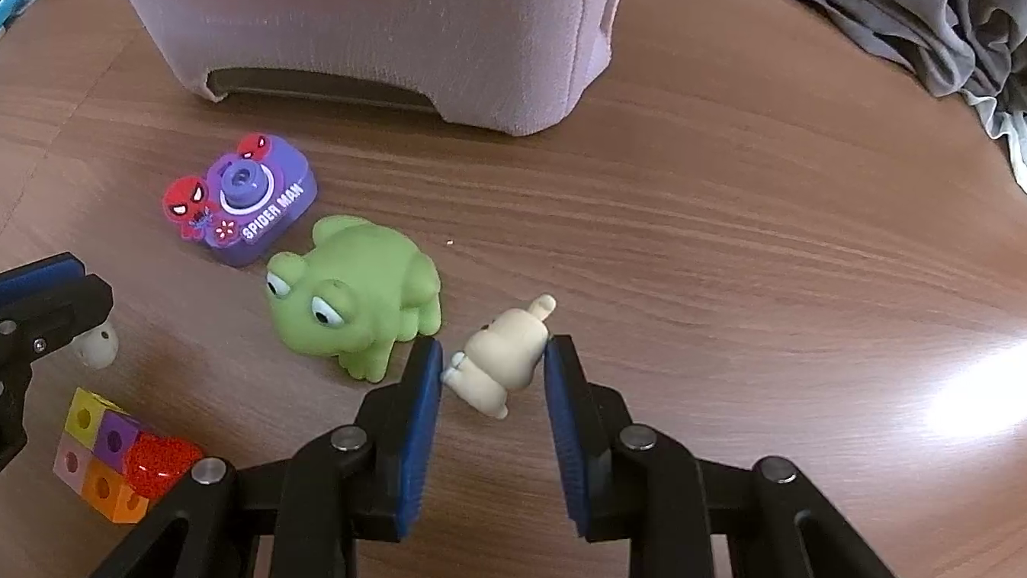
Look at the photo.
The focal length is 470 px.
> open gripper how much for the cream bunny located at column 506, row 354, in m? Answer in a sentence.
Side to side, the width of the cream bunny located at column 506, row 354 is about 0.018 m.
> From the camera, how far is the cream bunny located at column 506, row 354, in m? Answer in a sentence.
The cream bunny located at column 506, row 354 is at a depth of 0.123 m.
